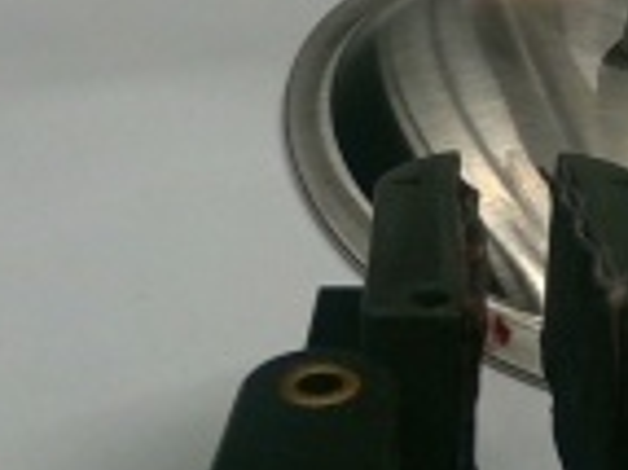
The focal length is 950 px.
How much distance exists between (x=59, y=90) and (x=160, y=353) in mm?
71

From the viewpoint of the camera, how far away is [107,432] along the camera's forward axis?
0.139 meters

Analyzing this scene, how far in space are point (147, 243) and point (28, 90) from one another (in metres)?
0.050

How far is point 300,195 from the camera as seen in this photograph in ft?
0.574

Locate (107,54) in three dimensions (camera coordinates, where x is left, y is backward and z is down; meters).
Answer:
(0.042, -0.203, -0.038)

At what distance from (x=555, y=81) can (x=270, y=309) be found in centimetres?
7.8

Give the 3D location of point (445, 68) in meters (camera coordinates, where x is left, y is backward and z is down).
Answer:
(-0.028, -0.194, -0.035)

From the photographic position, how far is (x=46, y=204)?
17.2 centimetres

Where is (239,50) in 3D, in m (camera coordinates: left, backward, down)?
(0.015, -0.206, -0.040)

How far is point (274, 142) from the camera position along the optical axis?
186 mm

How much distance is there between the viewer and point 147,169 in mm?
179

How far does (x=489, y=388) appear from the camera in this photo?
14.2 centimetres

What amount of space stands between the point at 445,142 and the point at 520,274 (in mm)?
36

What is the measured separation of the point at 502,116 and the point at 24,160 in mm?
90

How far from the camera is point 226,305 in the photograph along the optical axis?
0.157m

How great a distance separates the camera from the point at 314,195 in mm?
173

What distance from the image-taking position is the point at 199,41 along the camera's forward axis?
0.683 feet
